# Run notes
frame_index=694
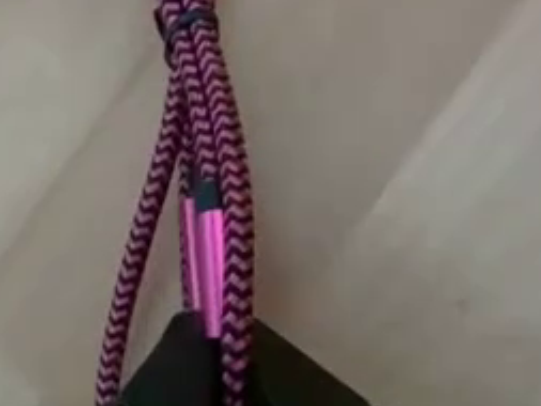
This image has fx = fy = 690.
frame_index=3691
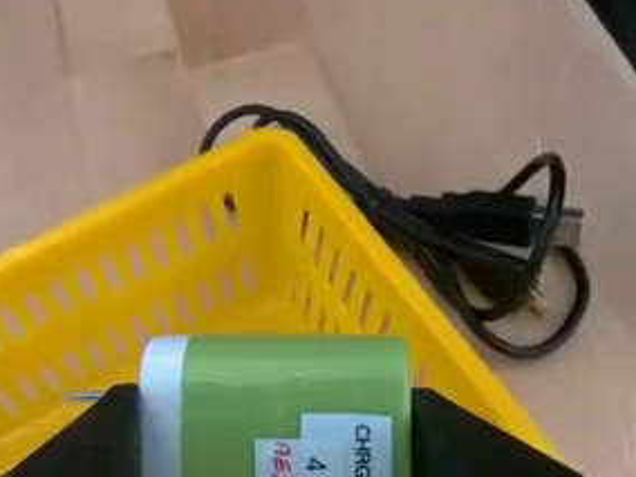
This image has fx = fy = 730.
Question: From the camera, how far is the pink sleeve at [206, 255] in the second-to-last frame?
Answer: Somewhere near 99 millimeters.

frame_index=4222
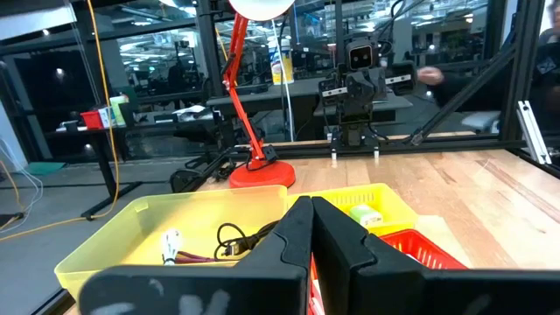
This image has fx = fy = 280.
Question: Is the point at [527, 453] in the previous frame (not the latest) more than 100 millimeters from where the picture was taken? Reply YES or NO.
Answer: NO

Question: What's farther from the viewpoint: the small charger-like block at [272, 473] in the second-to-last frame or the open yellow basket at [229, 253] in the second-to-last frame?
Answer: the open yellow basket

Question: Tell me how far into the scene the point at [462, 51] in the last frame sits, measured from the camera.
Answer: It's about 3003 millimeters away.

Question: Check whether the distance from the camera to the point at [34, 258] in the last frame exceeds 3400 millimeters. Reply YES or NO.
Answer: NO

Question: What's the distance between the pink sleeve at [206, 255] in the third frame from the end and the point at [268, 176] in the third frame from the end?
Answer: The distance is about 28 millimeters.

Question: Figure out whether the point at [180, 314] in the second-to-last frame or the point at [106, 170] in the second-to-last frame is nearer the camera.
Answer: The point at [180, 314] in the second-to-last frame is nearer the lens.

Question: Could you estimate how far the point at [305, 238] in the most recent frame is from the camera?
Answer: 70 millimeters or so.

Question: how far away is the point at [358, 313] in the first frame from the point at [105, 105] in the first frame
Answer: Estimated: 58 millimeters.

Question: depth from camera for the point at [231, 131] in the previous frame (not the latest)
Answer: 256 millimeters.

